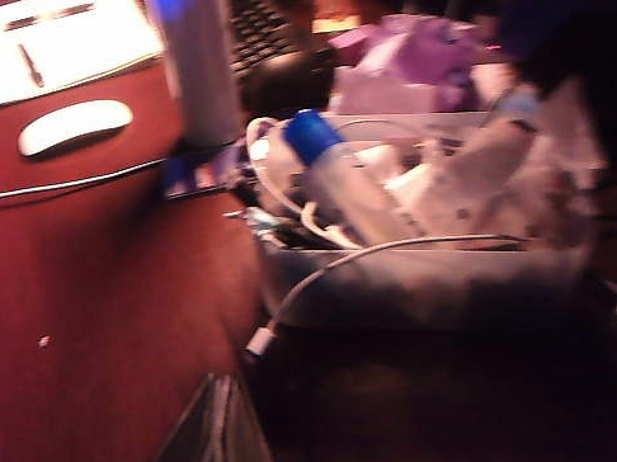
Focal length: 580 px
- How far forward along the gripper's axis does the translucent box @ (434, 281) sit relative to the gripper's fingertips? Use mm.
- 220 mm
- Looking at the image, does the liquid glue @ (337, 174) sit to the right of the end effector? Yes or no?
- yes
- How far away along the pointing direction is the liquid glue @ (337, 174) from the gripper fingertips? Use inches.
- 11.4 in
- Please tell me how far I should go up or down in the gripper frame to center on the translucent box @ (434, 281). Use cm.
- down by 18.4 cm
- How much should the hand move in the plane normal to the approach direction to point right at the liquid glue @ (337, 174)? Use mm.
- right by 47 mm and down by 147 mm
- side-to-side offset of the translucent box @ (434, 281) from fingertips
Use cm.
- right by 10.8 cm
